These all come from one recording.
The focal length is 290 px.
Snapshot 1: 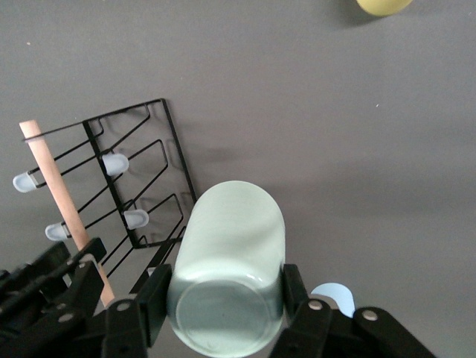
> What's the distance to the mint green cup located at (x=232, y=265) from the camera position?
123 mm
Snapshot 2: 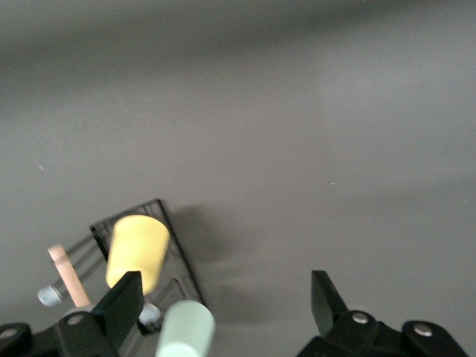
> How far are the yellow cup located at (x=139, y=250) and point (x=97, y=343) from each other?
291 mm
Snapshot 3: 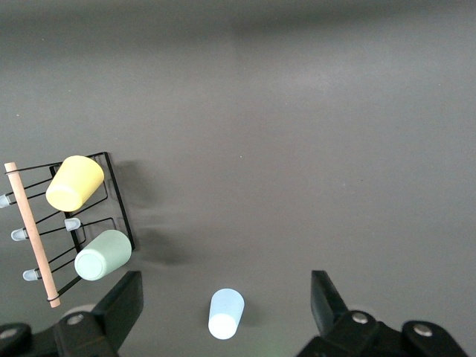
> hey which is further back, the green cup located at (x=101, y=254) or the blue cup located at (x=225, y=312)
The blue cup
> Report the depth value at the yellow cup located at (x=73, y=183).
486 mm
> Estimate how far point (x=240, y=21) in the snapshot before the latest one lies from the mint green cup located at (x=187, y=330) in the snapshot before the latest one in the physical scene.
450 mm
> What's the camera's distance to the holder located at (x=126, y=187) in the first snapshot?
462 mm
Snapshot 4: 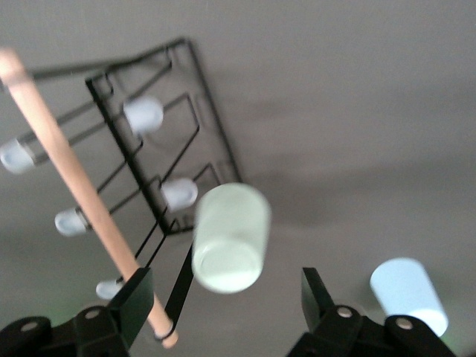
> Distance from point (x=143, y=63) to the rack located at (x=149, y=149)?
102 mm
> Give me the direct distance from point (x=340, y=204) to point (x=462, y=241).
179 mm
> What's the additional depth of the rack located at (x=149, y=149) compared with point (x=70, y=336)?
262 mm
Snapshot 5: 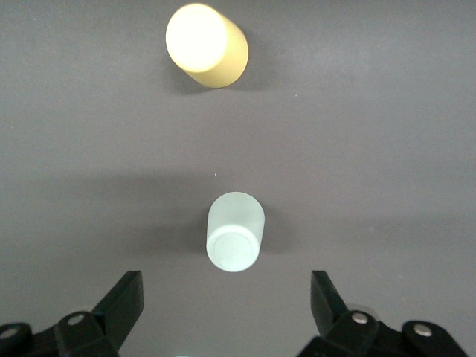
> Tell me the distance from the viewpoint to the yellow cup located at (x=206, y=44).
254 mm
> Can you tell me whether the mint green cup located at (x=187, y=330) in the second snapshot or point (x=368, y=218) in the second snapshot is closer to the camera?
The mint green cup located at (x=187, y=330) in the second snapshot
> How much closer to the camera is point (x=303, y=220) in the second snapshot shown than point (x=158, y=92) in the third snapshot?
105 mm
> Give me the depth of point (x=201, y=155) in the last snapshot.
367 mm
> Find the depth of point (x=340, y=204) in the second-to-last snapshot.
377 mm
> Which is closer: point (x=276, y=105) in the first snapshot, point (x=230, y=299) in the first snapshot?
Point (x=230, y=299) in the first snapshot
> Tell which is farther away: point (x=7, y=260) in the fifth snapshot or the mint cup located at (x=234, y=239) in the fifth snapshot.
Point (x=7, y=260) in the fifth snapshot
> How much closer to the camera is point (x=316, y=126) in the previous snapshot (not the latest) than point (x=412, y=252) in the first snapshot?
121 mm
